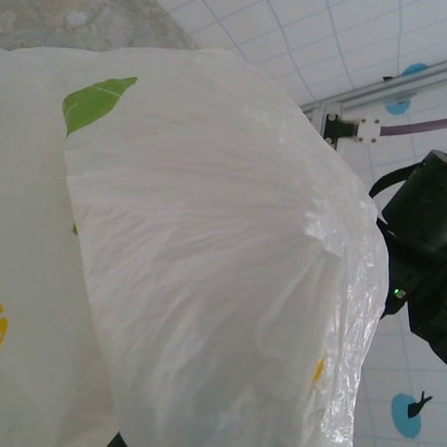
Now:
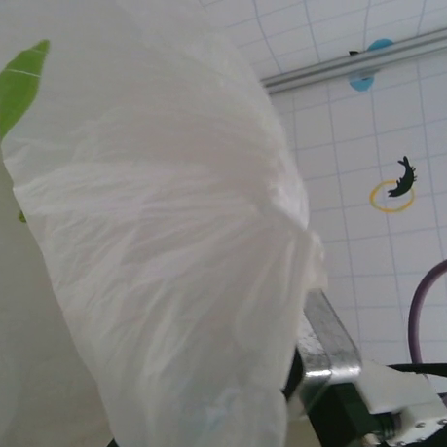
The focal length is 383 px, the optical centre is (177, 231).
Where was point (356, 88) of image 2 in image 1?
[392, 112]
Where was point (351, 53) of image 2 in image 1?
[385, 78]
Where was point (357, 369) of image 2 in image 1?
moved
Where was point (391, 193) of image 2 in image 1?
hidden
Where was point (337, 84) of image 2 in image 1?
[372, 109]
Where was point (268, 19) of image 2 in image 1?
[299, 53]
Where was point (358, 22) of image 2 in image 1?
[391, 50]
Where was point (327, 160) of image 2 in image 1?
[365, 184]
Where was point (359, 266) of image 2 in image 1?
hidden
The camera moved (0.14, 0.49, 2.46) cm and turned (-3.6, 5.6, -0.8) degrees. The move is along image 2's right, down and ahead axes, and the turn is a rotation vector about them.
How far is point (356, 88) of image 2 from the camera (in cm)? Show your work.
Same point in image 1: (392, 112)
Lens distortion: small
Without the rotation = (392, 112) rotated by (3.6, -5.6, 0.8) degrees = (351, 94)
Shift in y = 94 − 88 = 6 px, too small to triangulate
Estimated depth ≈ 81.0 cm
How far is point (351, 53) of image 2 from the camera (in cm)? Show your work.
Same point in image 1: (385, 78)
Lens distortion: small
Without the rotation = (385, 78) rotated by (3.6, -5.6, 0.8) degrees = (346, 60)
Shift in y = 60 − 53 = 7 px, too small to triangulate
Estimated depth ≈ 78.5 cm
